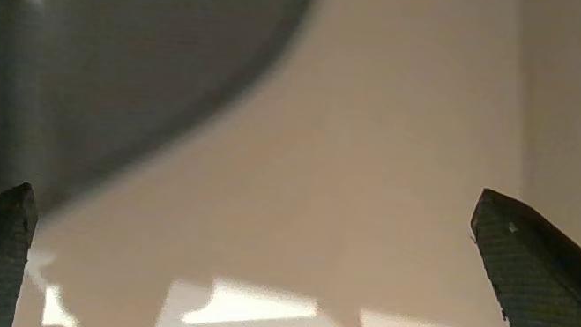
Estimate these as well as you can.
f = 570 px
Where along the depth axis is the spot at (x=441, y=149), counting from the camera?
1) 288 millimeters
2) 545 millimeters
1) 288 millimeters
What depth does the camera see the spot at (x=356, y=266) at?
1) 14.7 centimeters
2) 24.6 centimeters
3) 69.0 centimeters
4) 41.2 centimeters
2) 24.6 centimeters
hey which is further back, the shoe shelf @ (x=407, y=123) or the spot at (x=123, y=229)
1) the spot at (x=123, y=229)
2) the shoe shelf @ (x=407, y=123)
2) the shoe shelf @ (x=407, y=123)
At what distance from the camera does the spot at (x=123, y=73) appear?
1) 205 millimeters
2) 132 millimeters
1) 205 millimeters
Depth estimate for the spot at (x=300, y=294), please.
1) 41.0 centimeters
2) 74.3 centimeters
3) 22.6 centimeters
3) 22.6 centimeters
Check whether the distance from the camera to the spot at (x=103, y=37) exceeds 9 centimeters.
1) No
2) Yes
2) Yes
